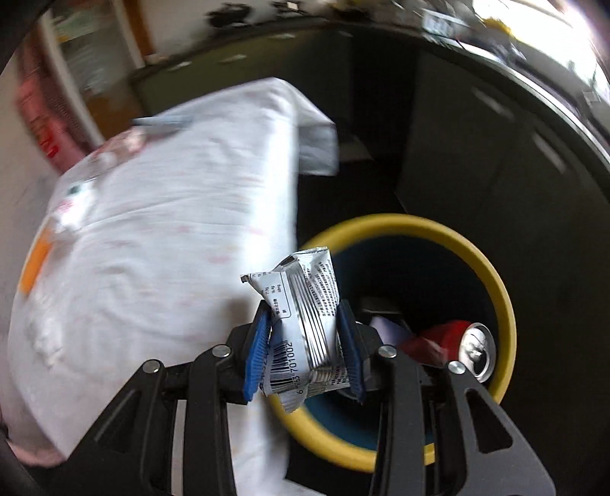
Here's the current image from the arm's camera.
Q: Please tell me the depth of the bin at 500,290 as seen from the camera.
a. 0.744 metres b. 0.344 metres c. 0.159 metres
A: c
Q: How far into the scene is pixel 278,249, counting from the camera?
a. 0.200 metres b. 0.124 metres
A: a
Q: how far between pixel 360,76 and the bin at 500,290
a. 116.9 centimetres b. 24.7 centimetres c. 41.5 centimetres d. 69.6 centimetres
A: a
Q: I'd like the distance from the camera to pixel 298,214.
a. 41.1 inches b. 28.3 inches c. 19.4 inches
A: a
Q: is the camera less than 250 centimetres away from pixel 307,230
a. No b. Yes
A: b
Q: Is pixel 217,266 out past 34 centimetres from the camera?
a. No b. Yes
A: a
